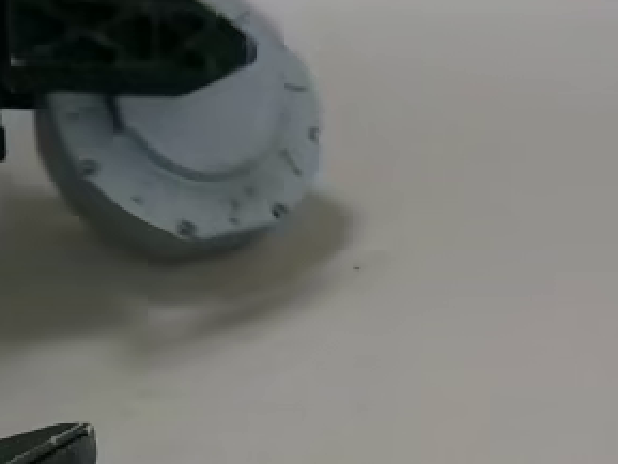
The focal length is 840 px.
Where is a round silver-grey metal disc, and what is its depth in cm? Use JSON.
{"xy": [182, 176], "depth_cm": 24.7}
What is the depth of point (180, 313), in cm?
25.5
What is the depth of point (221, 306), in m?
0.260
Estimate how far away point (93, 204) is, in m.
0.239
